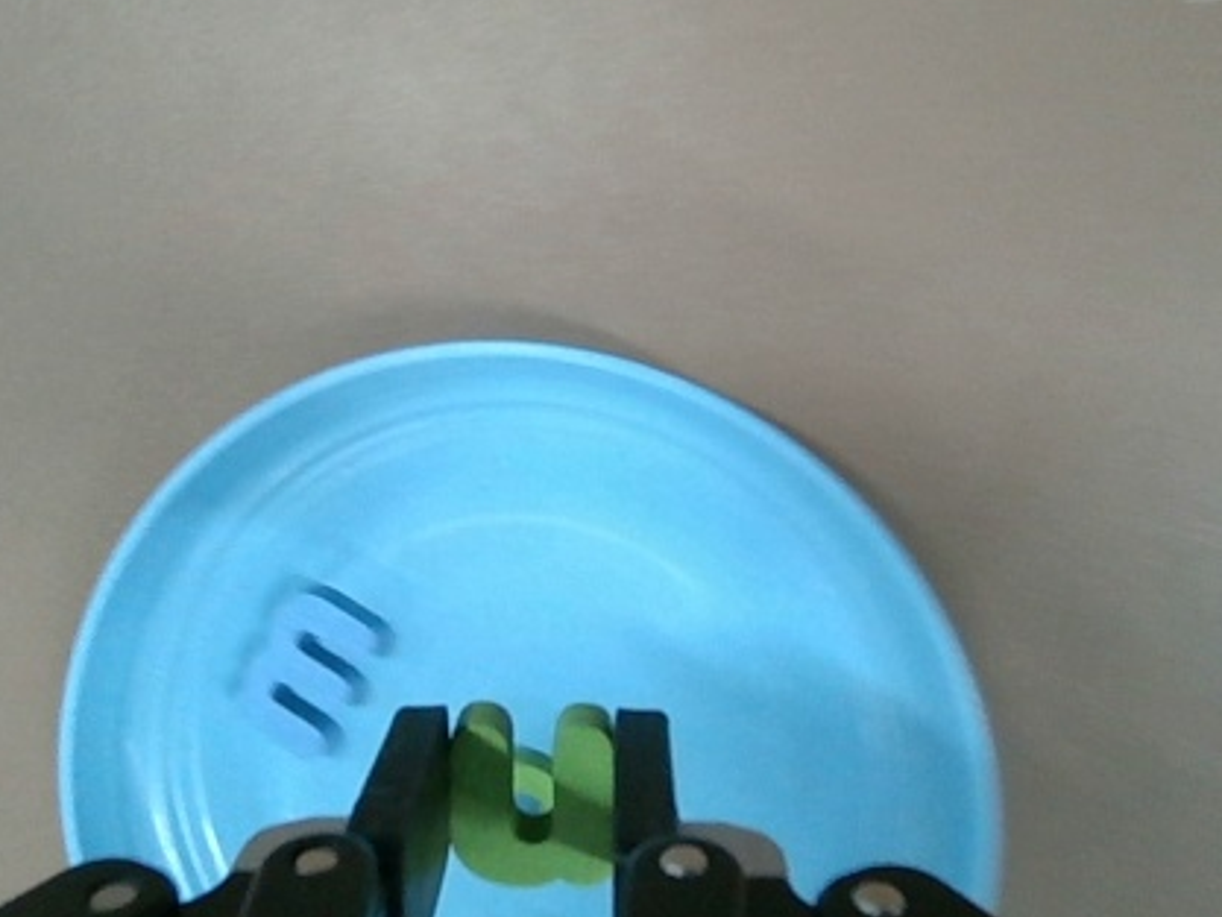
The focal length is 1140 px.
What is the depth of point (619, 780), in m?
0.14
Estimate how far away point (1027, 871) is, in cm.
25.1
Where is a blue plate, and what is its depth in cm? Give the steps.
Position in the image: (534, 528)
Edge pixels: (85, 616), (946, 626)
Size in pixels = sqrt((946 - 85)**2 + (626 - 616)**2) = 861 px
True size ~ 18.1 cm
Depth = focal length * true size / size in pixels = 1140 * 18.1 / 861 = 24.0 cm
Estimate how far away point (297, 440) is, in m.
0.25
